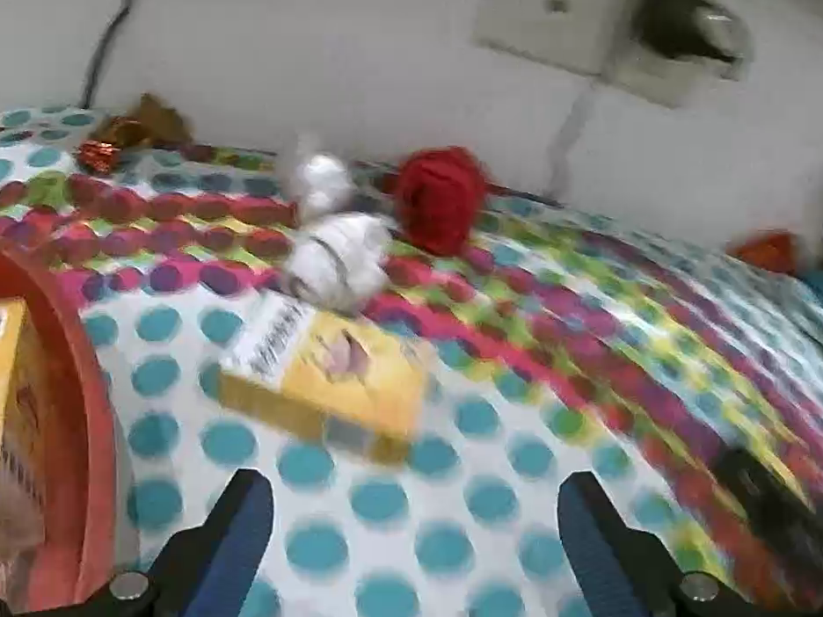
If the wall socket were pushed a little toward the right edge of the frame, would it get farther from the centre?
yes
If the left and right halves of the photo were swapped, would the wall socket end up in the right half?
no
